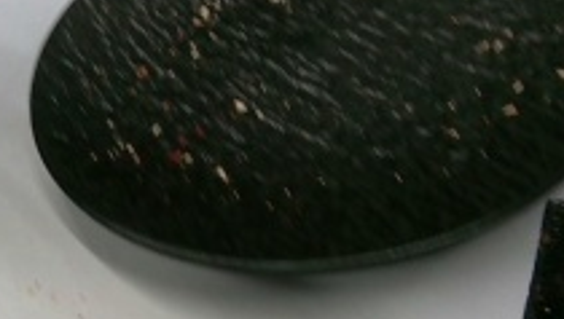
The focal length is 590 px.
Q: Check which of the spot at pixel (x=149, y=65) and the spot at pixel (x=417, y=186) is farther from the camera.
A: The spot at pixel (x=149, y=65).
Q: the depth at the spot at pixel (x=55, y=205)?
A: 20.7 centimetres.
Q: Work out how far the spot at pixel (x=55, y=205) is from the spot at pixel (x=149, y=65).
A: 6.7 centimetres.
Q: From this vantage point, how far off is the spot at pixel (x=527, y=280)?
A: 16.9 centimetres.
Q: Distance of the spot at pixel (x=382, y=218) from the lens?
A: 16.4 centimetres.
Q: How far does the spot at pixel (x=138, y=167) lie from the point of view of this shot?
A: 19.2 centimetres.
Q: depth of the spot at pixel (x=312, y=188)
A: 18.0 centimetres.
Q: How far are the spot at pixel (x=382, y=218) and the spot at pixel (x=417, y=186) from each other?
A: 1.7 centimetres.
